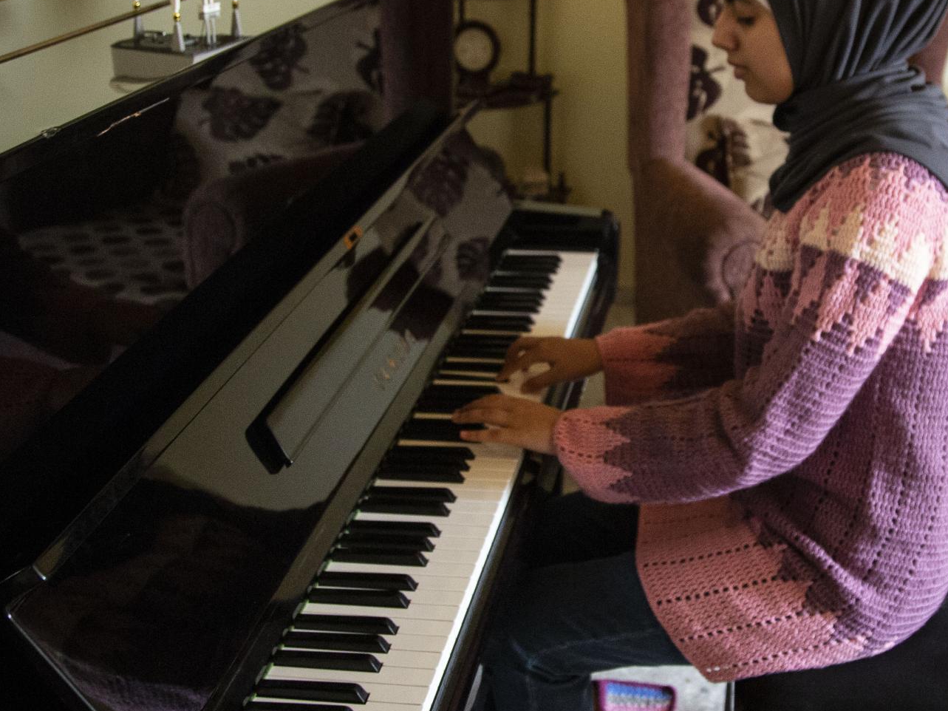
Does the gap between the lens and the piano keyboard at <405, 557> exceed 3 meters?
no
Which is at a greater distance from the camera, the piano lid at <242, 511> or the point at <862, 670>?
point at <862, 670>
